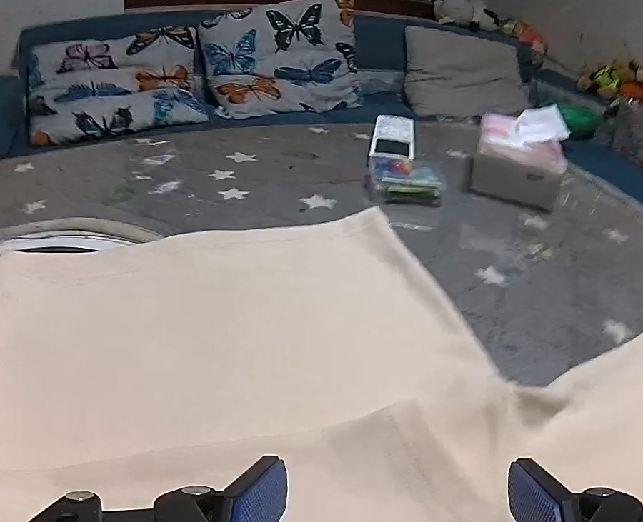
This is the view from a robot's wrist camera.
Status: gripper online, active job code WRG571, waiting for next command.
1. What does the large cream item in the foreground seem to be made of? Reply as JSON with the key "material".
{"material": "fabric"}
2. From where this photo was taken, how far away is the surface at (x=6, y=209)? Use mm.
396 mm
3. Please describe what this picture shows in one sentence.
A cream piece of fabric lies in front of two gripper tips, with a grey star-patterned surface, a tissue box and blue seating with butterfly-print cushions behind it.
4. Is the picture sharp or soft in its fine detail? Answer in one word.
Soft
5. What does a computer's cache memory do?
It keeps frequently used data close to the processor so it can be reached more quickly.
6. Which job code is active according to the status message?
The active job code is WRG571.
